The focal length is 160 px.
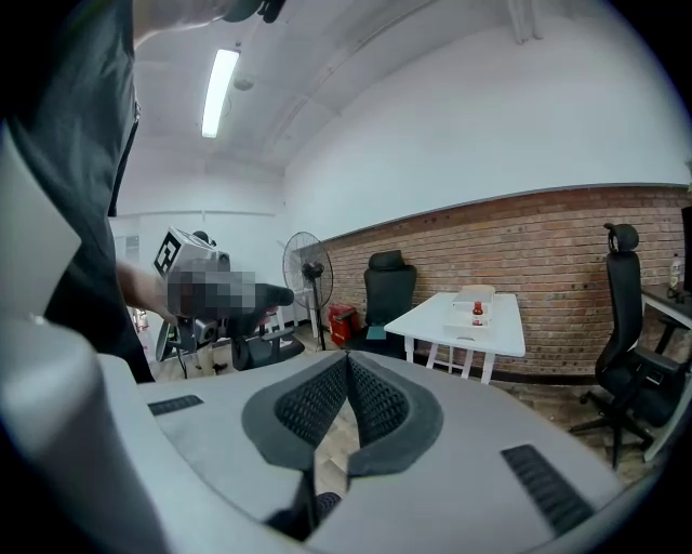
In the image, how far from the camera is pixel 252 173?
2625mm

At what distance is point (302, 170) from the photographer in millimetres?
2498

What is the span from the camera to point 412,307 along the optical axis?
1.544m

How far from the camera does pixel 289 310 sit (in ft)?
10.004

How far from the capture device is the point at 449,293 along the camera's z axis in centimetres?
122.8

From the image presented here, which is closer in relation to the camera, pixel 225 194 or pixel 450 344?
pixel 450 344

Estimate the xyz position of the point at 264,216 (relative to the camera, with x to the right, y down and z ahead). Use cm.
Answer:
(-157.5, -110.9, 283.2)

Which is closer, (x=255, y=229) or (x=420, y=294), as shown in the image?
(x=420, y=294)

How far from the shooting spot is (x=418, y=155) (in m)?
1.144

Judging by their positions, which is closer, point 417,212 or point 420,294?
point 417,212

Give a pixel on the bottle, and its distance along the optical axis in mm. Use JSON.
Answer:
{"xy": [476, 310], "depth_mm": 593}

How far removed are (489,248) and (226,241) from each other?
3.428 meters

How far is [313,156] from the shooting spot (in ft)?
7.279

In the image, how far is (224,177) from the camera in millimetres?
2293

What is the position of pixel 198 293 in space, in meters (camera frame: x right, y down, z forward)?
(-0.151, 0.019, 0.132)

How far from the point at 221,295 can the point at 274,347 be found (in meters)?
1.192

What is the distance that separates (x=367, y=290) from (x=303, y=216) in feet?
5.755

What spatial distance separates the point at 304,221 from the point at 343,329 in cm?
180.9
